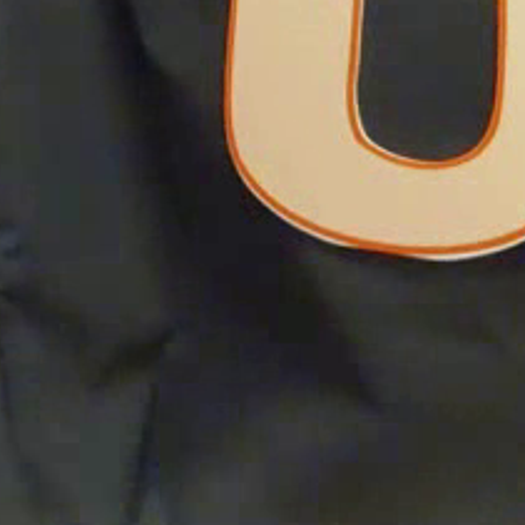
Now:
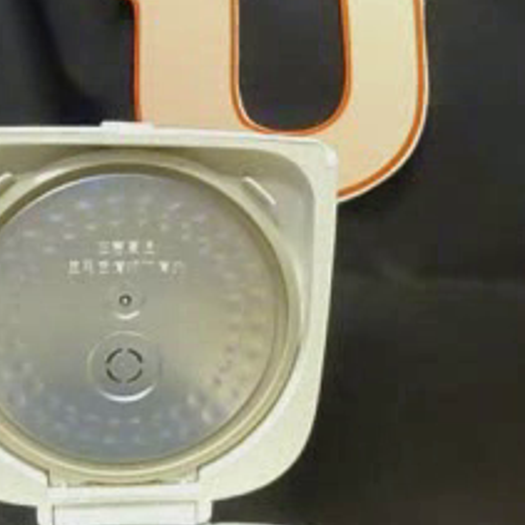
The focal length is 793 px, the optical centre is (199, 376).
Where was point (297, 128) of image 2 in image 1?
[428, 157]
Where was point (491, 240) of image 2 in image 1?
out of view
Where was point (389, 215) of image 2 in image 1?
out of view
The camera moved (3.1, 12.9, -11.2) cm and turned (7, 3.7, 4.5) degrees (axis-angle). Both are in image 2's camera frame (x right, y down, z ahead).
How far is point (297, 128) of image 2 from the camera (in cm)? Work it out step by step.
In image 1: (428, 157)
Lens distortion: too large to triangulate
Estimated depth ≈ 67.2 cm
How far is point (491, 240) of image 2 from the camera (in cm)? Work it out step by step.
In image 1: out of view, so can't triangulate
Estimated depth ≈ 62.1 cm
